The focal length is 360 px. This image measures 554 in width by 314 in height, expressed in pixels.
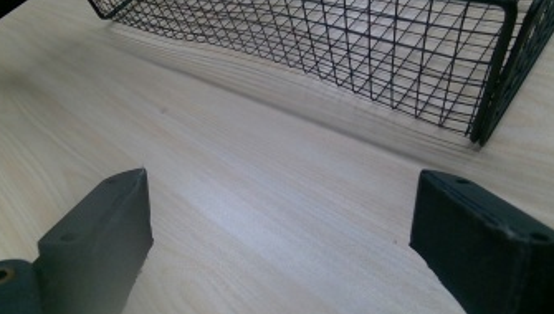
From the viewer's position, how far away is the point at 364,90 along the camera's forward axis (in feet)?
0.74

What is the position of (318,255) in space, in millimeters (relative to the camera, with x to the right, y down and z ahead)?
(19, 46, 167)

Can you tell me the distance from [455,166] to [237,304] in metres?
0.12

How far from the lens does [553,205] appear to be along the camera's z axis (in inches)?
6.32

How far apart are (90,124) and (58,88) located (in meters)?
0.08

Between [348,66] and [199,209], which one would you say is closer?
[199,209]

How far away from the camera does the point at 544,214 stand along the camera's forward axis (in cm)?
15.9

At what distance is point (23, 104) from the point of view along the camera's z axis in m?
0.31

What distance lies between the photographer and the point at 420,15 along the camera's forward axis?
0.842ft

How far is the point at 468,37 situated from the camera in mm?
227

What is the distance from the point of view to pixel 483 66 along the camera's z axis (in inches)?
8.45

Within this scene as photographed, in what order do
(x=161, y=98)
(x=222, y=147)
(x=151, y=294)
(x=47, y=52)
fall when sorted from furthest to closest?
(x=47, y=52) → (x=161, y=98) → (x=222, y=147) → (x=151, y=294)

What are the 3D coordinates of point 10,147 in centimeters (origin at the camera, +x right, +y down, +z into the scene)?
(-22.0, -0.8, 27.8)

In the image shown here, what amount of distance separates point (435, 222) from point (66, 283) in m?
0.08

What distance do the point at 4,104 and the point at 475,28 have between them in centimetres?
39.6

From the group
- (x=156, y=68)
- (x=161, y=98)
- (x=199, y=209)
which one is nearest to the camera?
(x=199, y=209)

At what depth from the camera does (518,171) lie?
0.570 feet

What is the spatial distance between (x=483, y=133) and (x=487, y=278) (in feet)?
0.41

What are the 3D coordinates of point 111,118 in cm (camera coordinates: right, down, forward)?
(-12.8, -3.0, 26.9)

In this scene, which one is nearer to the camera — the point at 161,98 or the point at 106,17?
the point at 161,98

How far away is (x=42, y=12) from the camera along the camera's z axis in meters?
0.45

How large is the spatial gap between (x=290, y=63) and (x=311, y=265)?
14.9cm

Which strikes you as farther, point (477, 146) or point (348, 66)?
point (348, 66)
